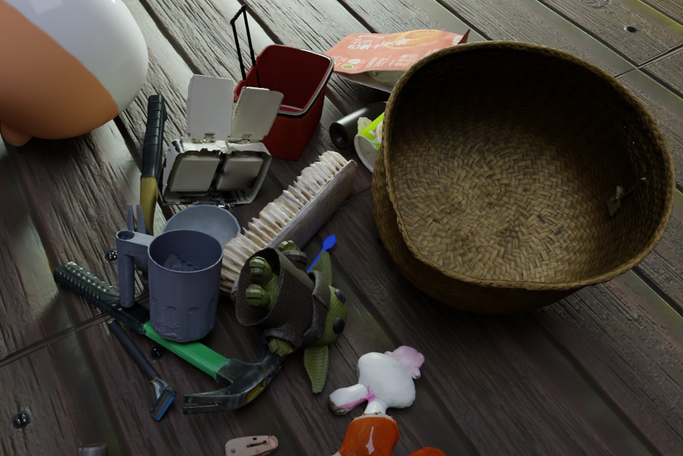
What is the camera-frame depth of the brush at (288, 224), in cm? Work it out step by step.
Edges: (219, 288), (353, 161)
Physical span across the view ~ 24.5 cm
Apparent span = sqrt((353 - 219)**2 + (288 - 161)**2) = 185 px
Focal length ~ 600 px
Depth = focal length * physical span / apparent span = 600 * 24.5 / 185 = 79.5 cm
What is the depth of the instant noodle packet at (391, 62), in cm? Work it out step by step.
Edges: (327, 51), (466, 42)
Physical span across the view ~ 22.9 cm
Apparent span = sqrt((466 - 327)**2 + (51 - 42)**2) = 139 px
Depth = focal length * physical span / apparent span = 600 * 22.9 / 139 = 98.8 cm
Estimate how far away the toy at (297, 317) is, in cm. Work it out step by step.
Edges: (322, 249), (321, 391)
Physical span across the view ~ 16.3 cm
Apparent span = sqrt((322 - 321)**2 + (391 - 249)**2) = 142 px
Depth = focal length * physical span / apparent span = 600 * 16.3 / 142 = 68.9 cm
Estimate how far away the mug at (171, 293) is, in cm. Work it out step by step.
Edges: (179, 229), (179, 342)
Physical span across the view ~ 13.0 cm
Apparent span = 342 - 229 = 113 px
Depth = focal length * physical span / apparent span = 600 * 13.0 / 113 = 69.0 cm
